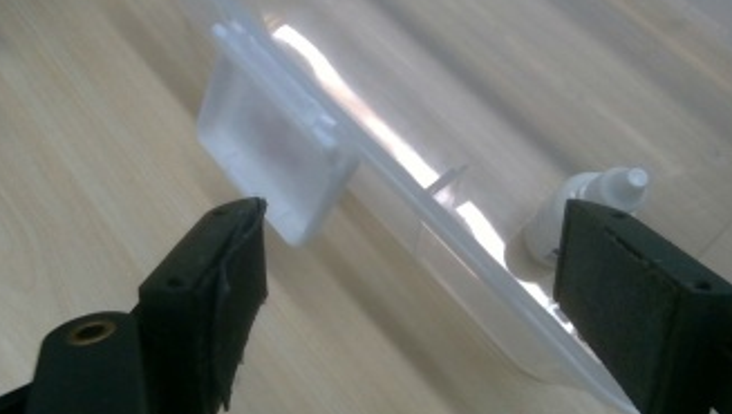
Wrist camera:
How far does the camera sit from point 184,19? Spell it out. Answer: Twenty-eight centimetres
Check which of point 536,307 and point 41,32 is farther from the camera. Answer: Point 41,32
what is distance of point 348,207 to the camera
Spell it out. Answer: Twenty-five centimetres
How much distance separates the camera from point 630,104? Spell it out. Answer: Twenty-five centimetres
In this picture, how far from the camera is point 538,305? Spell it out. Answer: Twenty-three centimetres
